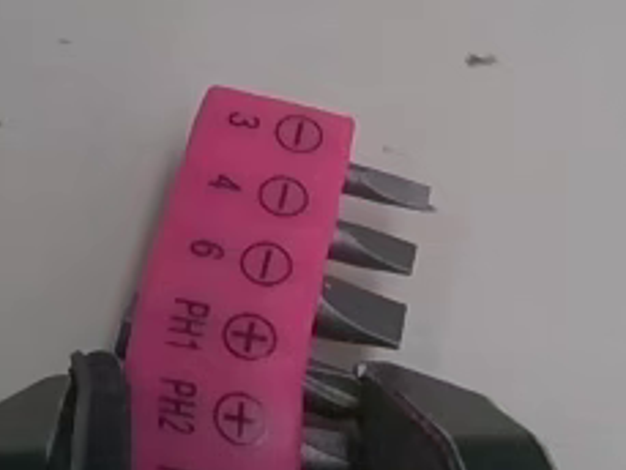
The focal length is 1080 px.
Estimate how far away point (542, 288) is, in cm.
11.3
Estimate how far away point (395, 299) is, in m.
0.111
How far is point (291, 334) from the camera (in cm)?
9.6
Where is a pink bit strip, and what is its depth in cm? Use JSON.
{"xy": [239, 247], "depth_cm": 10.2}
